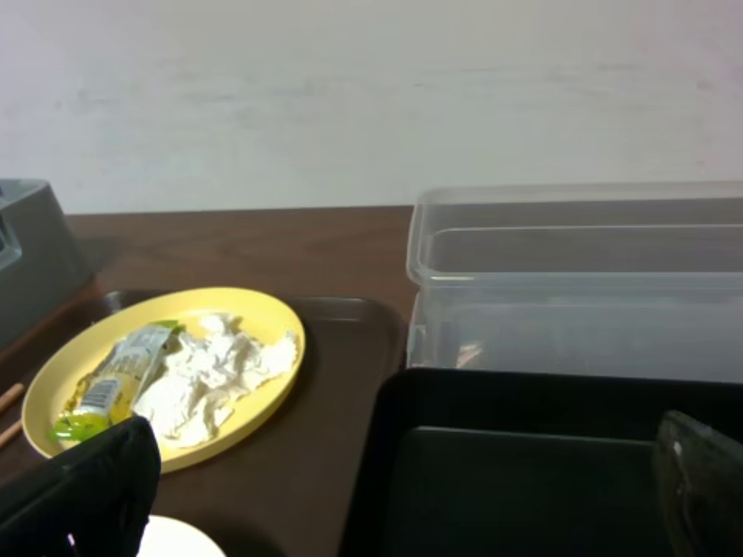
Q: After a 30 cm push forward along its pointing axis, is the end effector still shy of the brown serving tray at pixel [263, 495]? (Y/N)
A: N
Q: Is the brown serving tray higher or lower than the gripper's aim point in the wrist camera, and by what distance?
A: In the wrist camera image, the vertical offset of the brown serving tray from the gripper's pointing line is 15.5 cm down.
Q: I need the distance from the fingertips to the round yellow-green plate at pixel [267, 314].
A: From the end effector fingertips to the round yellow-green plate it is 32.3 cm.
